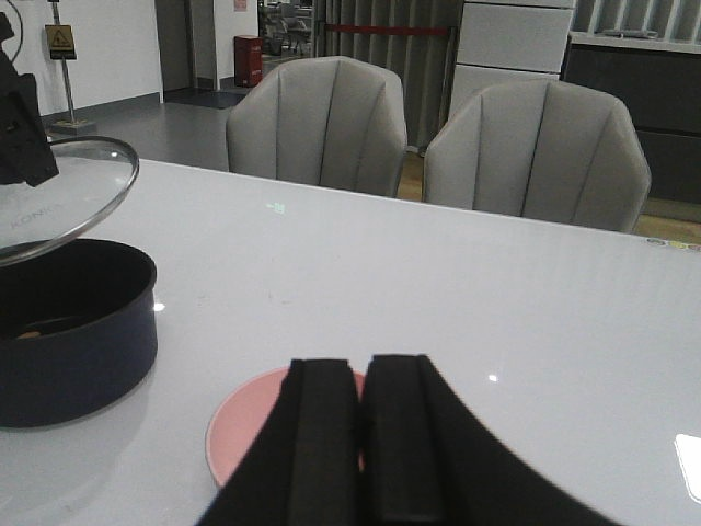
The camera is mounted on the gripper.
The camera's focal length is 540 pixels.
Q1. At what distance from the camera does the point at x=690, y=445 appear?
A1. Approximately 44.6 cm.

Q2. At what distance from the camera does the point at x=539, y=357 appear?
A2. Approximately 54.4 cm.

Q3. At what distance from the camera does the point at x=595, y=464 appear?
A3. Approximately 42.1 cm.

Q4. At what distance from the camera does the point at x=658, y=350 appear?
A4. Approximately 57.2 cm.

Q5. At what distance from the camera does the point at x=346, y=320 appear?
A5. Approximately 58.3 cm.

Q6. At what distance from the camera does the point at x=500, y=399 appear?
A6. Approximately 48.3 cm.

